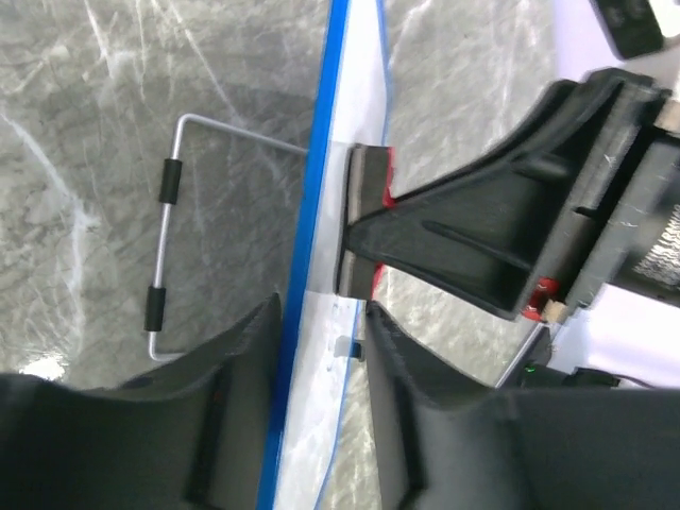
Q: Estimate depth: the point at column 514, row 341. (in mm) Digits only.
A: 618
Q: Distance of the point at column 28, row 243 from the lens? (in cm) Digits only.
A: 21
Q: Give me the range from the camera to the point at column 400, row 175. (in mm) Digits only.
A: 392
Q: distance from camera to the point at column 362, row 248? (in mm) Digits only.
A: 190
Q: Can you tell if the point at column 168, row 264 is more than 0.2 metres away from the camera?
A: yep
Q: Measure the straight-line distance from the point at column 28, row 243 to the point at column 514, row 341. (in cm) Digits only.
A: 60
